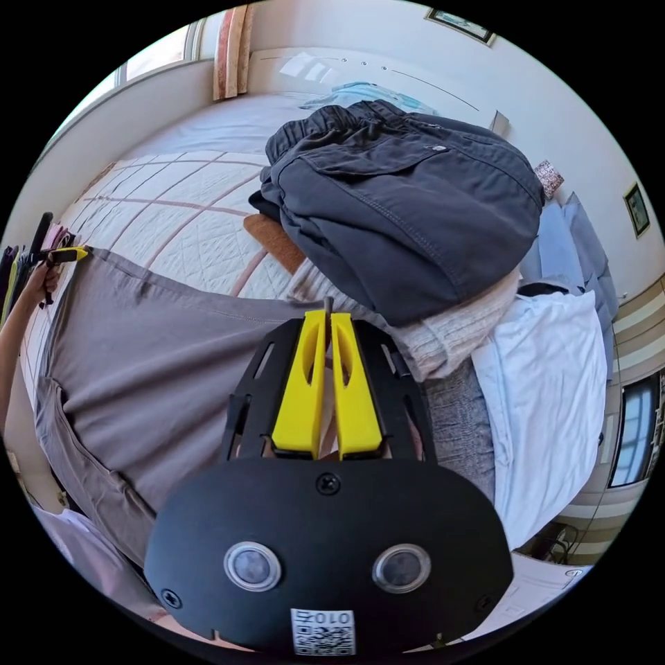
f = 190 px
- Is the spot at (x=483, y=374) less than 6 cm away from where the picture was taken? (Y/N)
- N.
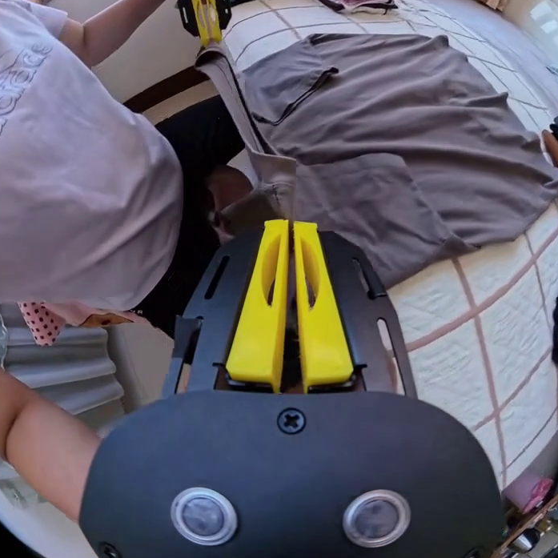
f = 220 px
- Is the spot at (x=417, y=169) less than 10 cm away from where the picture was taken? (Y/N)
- N.
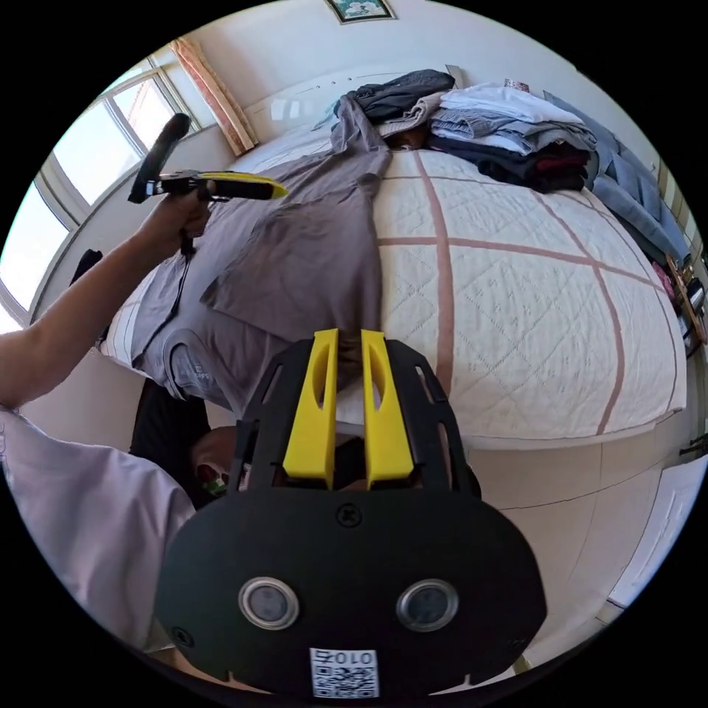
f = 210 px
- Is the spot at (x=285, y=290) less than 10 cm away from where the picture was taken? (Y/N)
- N.
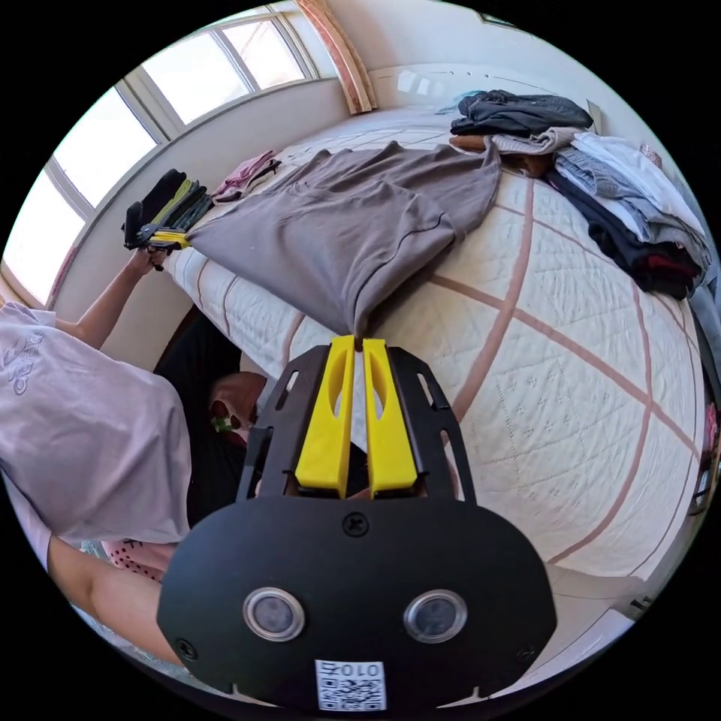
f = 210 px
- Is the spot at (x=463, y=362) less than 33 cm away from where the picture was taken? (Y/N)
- Y.
